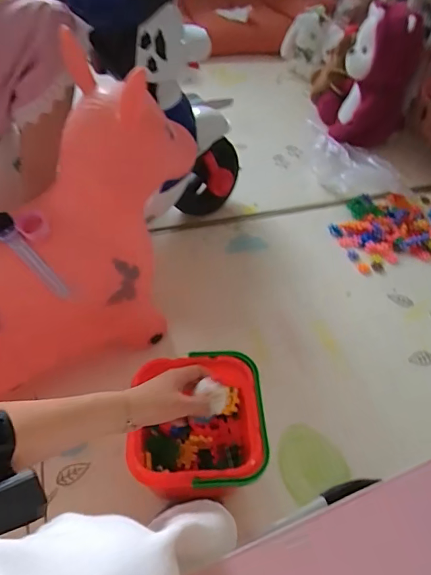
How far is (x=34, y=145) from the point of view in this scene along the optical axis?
778 mm

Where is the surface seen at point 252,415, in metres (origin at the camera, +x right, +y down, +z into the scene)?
(0.049, 0.172, 0.569)

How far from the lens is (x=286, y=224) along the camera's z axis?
1.045 metres

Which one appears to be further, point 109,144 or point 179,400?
point 109,144

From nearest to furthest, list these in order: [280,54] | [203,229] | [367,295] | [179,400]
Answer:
[179,400], [367,295], [203,229], [280,54]

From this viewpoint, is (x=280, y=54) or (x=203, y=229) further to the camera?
(x=280, y=54)

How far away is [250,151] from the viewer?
126.4 centimetres

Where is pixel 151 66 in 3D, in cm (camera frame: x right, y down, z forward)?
(-10.2, -35.2, 69.0)

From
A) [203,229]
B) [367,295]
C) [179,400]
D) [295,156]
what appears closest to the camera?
[179,400]

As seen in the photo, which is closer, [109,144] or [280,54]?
[109,144]

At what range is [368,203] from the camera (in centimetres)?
106.7

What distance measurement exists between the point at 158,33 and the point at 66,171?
0.266m

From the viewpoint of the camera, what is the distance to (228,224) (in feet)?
3.411

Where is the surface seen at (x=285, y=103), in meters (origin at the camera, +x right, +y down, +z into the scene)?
(0.228, -0.600, 1.411)

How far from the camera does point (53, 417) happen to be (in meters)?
0.371

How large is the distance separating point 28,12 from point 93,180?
278 millimetres

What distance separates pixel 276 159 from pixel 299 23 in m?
0.554

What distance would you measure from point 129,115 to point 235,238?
1.594ft

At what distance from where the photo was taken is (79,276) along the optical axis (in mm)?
671

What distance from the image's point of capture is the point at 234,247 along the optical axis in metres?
0.976

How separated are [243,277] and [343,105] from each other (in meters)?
0.670

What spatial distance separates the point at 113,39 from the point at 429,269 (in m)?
0.787

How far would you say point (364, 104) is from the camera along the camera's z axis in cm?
115.7
